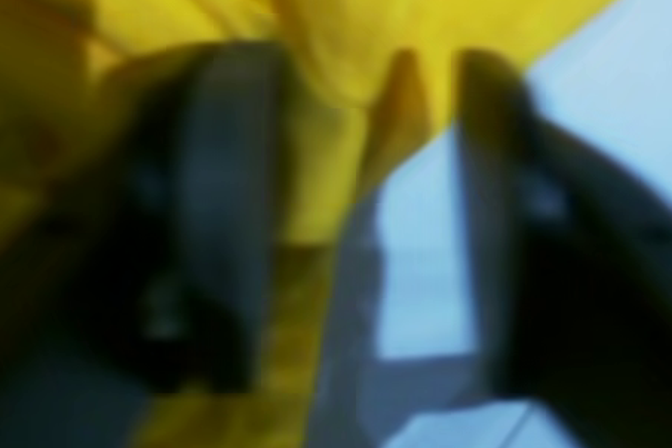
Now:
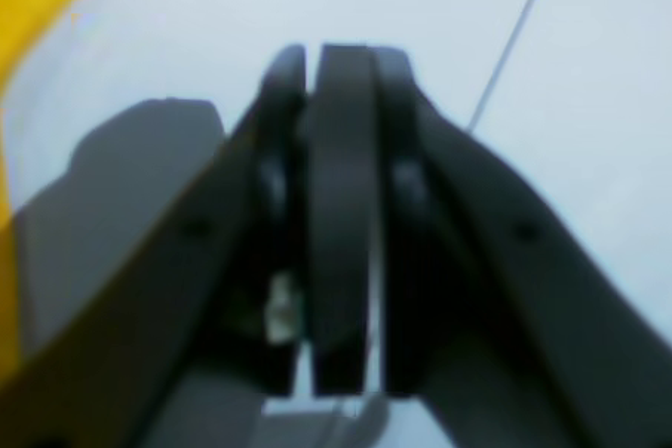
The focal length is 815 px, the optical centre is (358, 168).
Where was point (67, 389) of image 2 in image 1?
on the gripper
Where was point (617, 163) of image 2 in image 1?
out of view
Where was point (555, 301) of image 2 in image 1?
on the gripper
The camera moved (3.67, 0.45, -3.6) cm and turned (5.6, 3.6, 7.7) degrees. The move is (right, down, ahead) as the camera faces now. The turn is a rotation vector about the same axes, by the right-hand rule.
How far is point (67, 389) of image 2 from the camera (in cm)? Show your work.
Same point in image 1: it moves with the camera, so can't triangulate
Depth by eye ~ 6.4 cm
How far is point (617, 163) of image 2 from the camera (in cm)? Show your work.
Same point in image 1: out of view, so can't triangulate
Depth by eye ~ 21.4 cm
